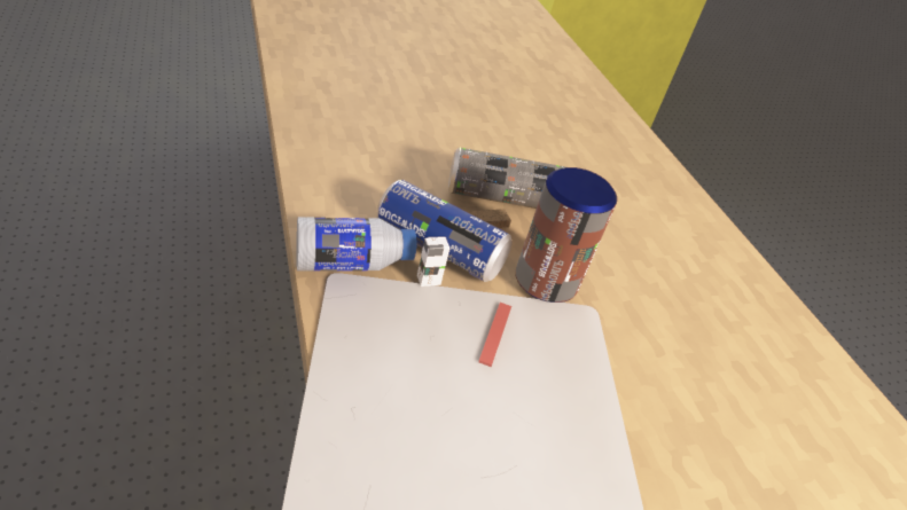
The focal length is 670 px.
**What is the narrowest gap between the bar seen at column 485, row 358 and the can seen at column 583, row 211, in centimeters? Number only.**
2.6

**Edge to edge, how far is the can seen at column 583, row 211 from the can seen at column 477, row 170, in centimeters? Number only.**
7.3

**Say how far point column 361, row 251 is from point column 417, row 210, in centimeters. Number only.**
7.9

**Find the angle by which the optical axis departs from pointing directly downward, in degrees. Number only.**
49

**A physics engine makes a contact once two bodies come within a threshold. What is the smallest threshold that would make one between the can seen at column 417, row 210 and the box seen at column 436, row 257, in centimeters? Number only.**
1.1

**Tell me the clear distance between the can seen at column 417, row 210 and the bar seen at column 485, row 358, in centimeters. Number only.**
2.5

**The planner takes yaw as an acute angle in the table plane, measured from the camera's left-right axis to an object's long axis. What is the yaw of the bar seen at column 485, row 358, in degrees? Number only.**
73

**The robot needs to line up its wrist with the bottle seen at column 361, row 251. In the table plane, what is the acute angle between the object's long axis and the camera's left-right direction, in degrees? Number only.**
11

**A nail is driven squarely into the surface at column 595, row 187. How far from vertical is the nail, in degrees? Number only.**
0

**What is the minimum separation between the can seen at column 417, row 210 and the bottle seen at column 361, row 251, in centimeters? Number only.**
0.4

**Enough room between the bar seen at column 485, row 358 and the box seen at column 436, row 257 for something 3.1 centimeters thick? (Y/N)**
Y.

